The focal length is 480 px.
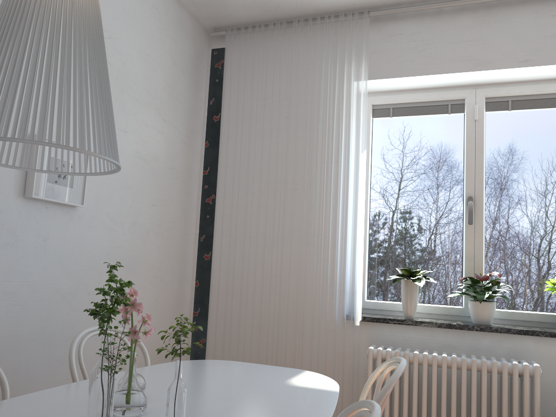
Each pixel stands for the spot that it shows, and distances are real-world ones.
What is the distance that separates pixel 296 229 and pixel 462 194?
3.59 ft

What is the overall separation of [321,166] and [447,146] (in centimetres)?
86

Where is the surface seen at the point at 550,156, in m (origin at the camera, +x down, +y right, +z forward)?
(-0.37, 1.67, 2.96)

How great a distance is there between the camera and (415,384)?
2.61 m

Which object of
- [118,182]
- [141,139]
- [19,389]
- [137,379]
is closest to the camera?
[137,379]

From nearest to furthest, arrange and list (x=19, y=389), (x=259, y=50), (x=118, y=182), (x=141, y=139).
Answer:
(x=19, y=389), (x=118, y=182), (x=141, y=139), (x=259, y=50)

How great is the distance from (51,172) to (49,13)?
334mm

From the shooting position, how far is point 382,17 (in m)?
3.16

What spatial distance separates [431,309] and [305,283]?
82 centimetres

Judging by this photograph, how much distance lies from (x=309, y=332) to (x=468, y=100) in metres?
1.80

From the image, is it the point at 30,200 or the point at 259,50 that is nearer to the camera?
the point at 30,200

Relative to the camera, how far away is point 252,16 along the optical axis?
10.8 ft

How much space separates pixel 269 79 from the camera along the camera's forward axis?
3.28 metres

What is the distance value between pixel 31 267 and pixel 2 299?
0.60ft

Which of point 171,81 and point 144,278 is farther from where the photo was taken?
point 171,81

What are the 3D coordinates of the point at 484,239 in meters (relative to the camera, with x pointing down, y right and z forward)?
(0.14, 1.28, 3.00)

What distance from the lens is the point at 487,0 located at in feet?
9.44

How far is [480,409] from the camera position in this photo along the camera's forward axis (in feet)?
8.56

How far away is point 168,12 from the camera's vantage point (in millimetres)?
3067

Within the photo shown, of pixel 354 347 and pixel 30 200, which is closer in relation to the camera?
pixel 30 200

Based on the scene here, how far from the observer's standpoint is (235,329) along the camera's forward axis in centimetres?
316

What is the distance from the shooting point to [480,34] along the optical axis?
9.62 feet

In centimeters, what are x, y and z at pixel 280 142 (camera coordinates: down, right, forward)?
(-49, 2, 319)
